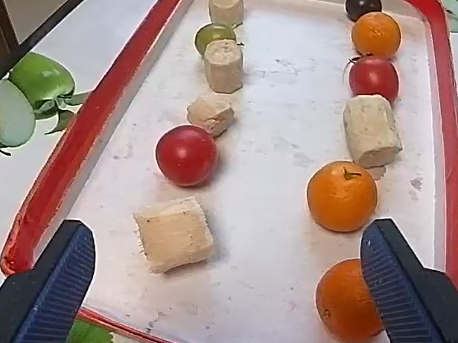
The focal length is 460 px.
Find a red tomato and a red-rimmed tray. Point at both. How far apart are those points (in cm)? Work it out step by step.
Red tomato: pixel (185, 153), depth ≈ 23.1 cm
Red-rimmed tray: pixel (243, 308), depth ≈ 19.7 cm
Offset across the image ≈ 7.5 cm
Depth offset = 23.1 - 19.7 = 3.4 cm
Distance = √(offset across the image² + depth offset²) = √(7.5² + 3.4²) = 8.2 cm
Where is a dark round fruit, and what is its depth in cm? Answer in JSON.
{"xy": [359, 2], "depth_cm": 33.9}
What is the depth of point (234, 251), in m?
0.218
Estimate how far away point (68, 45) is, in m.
0.315
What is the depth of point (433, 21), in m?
0.333
